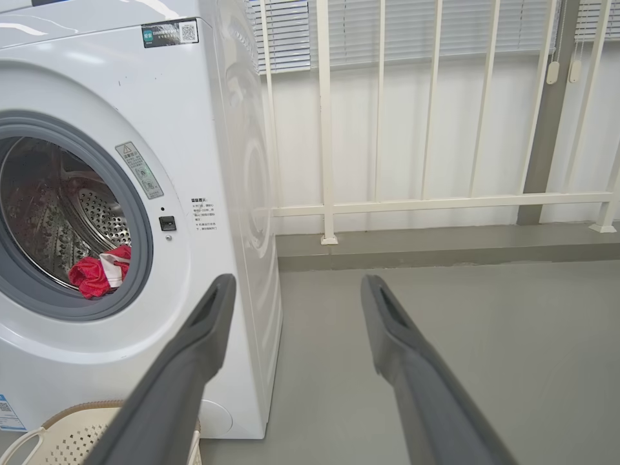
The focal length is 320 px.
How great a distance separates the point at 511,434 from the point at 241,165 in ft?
2.439

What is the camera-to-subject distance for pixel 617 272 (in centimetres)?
123.3

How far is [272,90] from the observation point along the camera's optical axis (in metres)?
1.379

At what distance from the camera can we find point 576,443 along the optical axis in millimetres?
596

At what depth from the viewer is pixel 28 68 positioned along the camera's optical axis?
394mm

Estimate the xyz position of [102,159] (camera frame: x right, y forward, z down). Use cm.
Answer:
(-29.6, 43.8, -10.5)

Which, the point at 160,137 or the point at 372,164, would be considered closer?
the point at 160,137

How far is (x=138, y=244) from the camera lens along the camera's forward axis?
0.478 meters

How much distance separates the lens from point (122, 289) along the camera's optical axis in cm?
50.7

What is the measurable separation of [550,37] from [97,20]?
1.558m

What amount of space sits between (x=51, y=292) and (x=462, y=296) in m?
1.198

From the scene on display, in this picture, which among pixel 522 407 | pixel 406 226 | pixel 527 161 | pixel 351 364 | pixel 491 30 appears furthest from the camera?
pixel 406 226

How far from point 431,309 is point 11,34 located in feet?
3.839

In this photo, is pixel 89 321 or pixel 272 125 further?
pixel 272 125

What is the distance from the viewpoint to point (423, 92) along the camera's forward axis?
4.574ft

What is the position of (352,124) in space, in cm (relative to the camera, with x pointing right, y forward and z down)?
(18.3, 143.9, -46.7)

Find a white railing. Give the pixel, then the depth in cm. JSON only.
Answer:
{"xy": [424, 206], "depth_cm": 145.4}

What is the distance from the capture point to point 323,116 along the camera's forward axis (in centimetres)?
130.5
